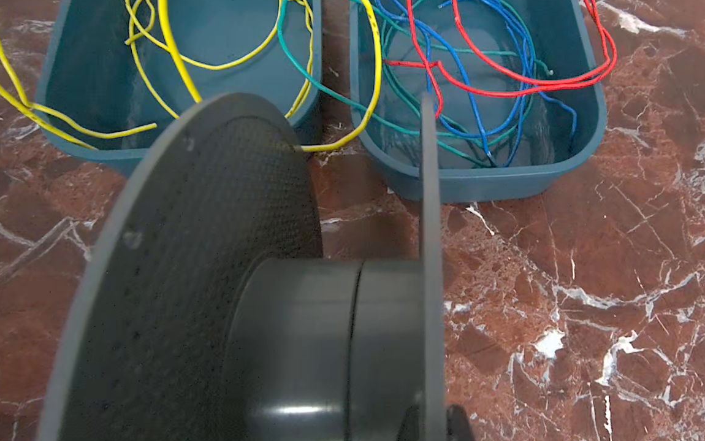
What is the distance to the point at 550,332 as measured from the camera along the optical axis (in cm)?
25.8

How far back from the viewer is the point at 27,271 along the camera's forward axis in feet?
1.046

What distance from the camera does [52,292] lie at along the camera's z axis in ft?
1.023

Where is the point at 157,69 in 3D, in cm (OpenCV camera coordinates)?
(-14.6, -11.1, 35.4)

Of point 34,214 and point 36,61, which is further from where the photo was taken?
point 36,61

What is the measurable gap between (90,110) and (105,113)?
0.012 m

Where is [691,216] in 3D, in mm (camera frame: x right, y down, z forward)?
(259, -2, 270)

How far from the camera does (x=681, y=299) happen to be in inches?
9.92

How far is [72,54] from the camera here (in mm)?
305

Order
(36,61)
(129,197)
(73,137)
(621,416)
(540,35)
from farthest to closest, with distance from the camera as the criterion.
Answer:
(36,61), (540,35), (73,137), (621,416), (129,197)

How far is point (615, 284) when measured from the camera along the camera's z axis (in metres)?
0.262

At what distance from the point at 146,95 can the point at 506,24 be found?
29.3 cm

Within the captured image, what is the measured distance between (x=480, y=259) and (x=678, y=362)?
14.6 centimetres

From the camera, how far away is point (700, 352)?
0.786 ft

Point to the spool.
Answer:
[207, 276]

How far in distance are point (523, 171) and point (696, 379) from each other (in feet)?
0.575

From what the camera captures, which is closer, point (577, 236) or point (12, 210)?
point (577, 236)

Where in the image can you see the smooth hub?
[297,377]

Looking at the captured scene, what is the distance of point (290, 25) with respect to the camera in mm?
362
